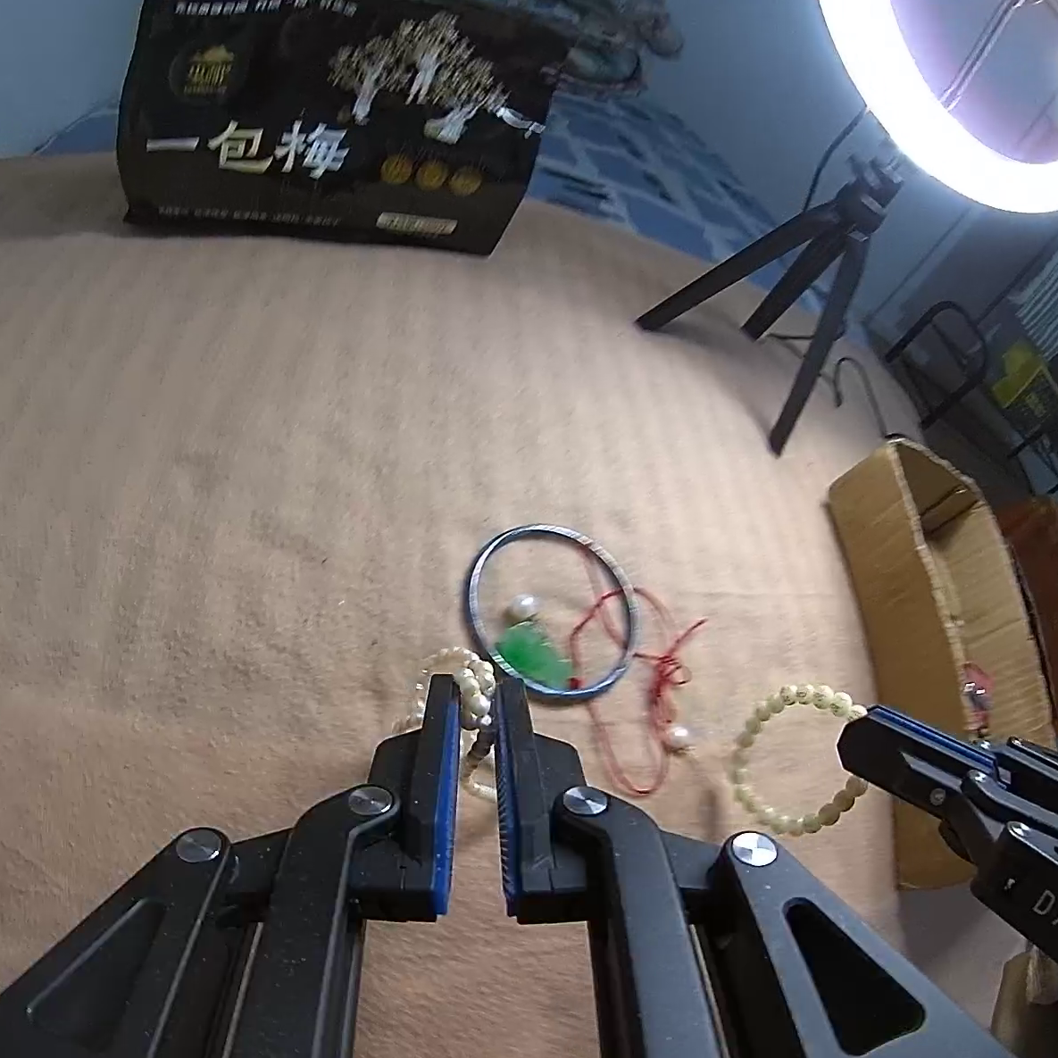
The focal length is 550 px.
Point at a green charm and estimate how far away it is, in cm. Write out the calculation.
Pixel: (527, 649)
Opposite edges: (508, 628), (566, 687)
Span in pixels = √((566 − 508)² + (687 − 628)²) = 83 px
True span ≈ 3.0 cm
Distance from the camera = focal length × true span ÷ span in pixels = 550 × 3.0 ÷ 83 = 19.9 cm
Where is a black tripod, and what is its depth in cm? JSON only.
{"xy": [835, 229], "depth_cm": 23.3}
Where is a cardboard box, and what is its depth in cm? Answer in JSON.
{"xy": [928, 564], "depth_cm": 20.9}
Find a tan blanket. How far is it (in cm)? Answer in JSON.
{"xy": [120, 528], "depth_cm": 16.8}
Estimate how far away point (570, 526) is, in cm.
22.8
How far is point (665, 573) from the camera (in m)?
0.23
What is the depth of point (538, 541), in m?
0.22
